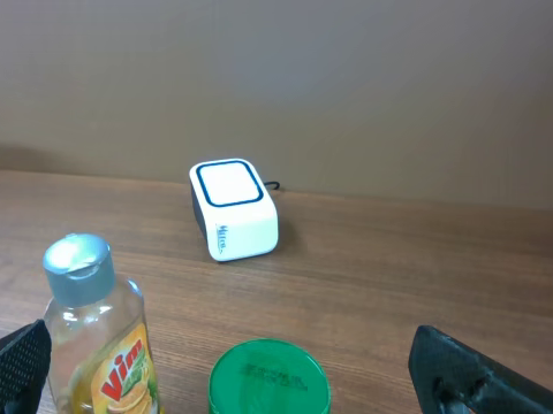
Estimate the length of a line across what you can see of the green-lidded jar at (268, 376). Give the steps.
Actual span ~ 6.3 cm
Endpoints: (211, 376), (325, 376)
Span in the image = 325 - 211 = 114 px
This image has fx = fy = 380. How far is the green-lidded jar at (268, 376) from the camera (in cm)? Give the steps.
Depth = focal length * actual span / span in the image = 380 * 6.3 / 114 = 21.0 cm
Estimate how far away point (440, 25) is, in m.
0.482
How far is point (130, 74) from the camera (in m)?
0.622
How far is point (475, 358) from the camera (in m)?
0.073
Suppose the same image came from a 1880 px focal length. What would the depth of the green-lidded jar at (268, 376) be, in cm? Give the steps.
Depth = focal length * actual span / span in the image = 1880 * 6.3 / 114 = 103.9 cm
